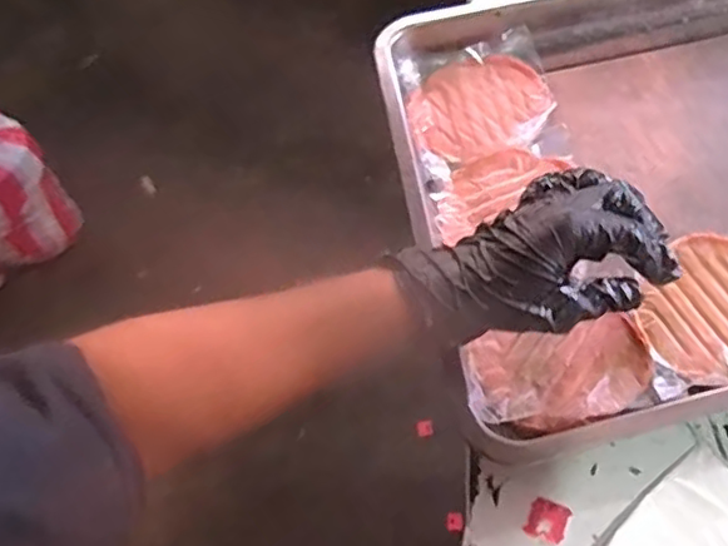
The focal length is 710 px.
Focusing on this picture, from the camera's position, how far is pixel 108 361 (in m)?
0.38

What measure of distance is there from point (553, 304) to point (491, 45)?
0.31 meters

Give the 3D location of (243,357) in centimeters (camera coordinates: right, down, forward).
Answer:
(-5.8, 4.3, 39.6)

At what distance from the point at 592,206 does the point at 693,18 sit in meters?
0.33

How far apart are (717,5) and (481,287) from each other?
0.42 metres

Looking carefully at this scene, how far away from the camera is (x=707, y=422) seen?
0.42 m

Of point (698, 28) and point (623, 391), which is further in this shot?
point (698, 28)

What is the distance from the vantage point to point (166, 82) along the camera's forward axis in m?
1.90

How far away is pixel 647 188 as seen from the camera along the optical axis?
52.1 cm

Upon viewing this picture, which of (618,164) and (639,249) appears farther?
(618,164)

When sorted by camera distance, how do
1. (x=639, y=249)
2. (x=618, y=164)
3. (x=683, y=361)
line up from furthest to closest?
(x=618, y=164)
(x=683, y=361)
(x=639, y=249)

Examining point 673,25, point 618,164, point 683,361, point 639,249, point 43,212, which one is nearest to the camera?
point 639,249

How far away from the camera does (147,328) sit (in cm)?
39.2

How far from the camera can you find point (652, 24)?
23.47 inches

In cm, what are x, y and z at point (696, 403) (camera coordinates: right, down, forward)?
(19.3, 7.7, 38.7)

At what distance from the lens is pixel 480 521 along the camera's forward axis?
0.43m

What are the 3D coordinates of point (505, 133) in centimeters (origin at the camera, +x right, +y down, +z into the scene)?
(11.5, -11.3, 55.4)

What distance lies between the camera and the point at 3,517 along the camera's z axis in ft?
0.95

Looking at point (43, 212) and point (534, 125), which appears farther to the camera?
point (43, 212)

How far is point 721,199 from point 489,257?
0.24 metres

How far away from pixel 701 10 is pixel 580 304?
1.256 feet

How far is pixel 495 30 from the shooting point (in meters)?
0.61

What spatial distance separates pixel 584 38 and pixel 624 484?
0.39 meters
